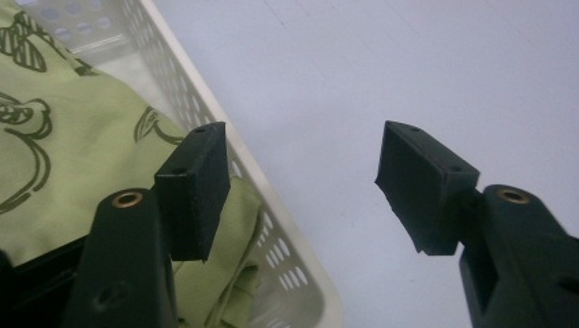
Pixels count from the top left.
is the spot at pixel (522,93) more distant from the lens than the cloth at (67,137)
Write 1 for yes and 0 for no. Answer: 1
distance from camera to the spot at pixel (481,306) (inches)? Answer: Depth: 2.6 in.
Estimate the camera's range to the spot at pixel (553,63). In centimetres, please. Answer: That's 31.3 cm.
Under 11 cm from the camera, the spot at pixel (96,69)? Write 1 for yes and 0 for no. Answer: 0
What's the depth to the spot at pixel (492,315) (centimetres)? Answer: I'd say 6.0 cm.
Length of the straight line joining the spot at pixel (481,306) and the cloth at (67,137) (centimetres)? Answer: Looks like 18.6 cm.
